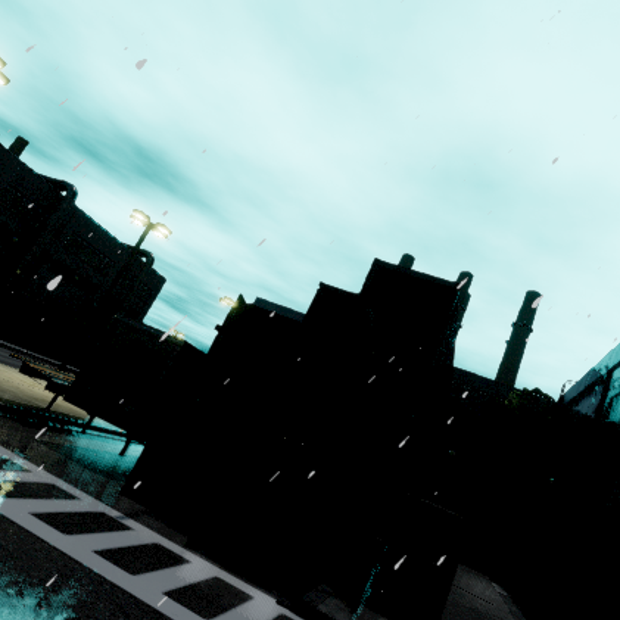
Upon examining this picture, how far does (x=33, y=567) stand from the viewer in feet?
21.4

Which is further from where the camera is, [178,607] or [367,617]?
[367,617]

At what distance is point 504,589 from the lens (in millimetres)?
23711

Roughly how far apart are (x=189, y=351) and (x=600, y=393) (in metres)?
15.7

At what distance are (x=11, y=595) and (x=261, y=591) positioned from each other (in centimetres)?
470

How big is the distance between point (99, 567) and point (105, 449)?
10.3 m

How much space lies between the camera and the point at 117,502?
1109 centimetres

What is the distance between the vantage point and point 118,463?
51.0ft

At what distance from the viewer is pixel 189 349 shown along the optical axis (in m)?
14.2

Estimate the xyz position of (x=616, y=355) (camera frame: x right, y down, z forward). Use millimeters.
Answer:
(12082, 1818, 17285)

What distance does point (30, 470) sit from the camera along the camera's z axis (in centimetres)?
1079

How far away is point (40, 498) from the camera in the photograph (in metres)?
9.28

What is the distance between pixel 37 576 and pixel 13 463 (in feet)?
17.6

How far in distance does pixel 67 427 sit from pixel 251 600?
11.8m

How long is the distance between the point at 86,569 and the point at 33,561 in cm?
72

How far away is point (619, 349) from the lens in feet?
56.3

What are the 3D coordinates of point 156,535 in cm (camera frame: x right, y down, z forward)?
(-304, 459, 987)

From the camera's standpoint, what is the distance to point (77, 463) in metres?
13.3

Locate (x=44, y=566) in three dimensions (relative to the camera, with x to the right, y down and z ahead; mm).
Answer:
(-3498, 3445, 6679)
